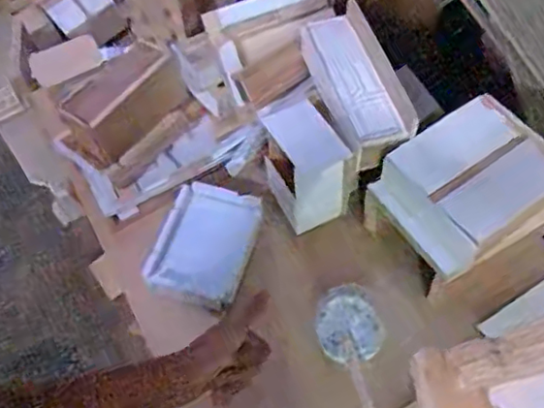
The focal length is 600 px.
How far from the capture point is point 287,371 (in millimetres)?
746

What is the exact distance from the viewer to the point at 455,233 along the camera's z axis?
2.386 feet

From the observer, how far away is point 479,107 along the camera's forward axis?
73.5 cm

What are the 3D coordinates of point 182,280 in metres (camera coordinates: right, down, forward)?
(-0.115, 0.099, 0.774)

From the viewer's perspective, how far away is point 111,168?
2.702 feet

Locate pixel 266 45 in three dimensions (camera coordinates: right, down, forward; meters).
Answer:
(-0.008, -0.234, 0.887)

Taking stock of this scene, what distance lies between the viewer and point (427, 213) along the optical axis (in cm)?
72.9

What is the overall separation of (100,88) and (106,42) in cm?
70.1

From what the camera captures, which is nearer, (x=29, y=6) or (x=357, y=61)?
(x=357, y=61)

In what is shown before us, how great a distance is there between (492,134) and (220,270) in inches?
15.13

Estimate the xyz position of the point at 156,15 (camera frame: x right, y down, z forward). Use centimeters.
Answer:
(-17.4, -28.3, 91.2)

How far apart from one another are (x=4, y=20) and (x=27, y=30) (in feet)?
0.276

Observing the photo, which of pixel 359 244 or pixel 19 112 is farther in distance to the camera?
pixel 19 112

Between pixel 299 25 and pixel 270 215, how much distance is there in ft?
0.947

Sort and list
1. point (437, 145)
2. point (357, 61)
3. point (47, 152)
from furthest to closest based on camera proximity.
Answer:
point (47, 152) → point (357, 61) → point (437, 145)

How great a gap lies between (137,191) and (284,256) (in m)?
0.228

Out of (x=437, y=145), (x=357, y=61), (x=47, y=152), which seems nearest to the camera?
(x=437, y=145)

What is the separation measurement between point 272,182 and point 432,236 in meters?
0.246

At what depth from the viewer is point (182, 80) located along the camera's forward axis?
34.17 inches

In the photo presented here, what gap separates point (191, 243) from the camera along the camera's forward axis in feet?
2.645

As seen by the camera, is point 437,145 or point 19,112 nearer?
point 437,145

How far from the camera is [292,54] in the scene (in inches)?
35.14

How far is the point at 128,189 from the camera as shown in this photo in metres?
0.843
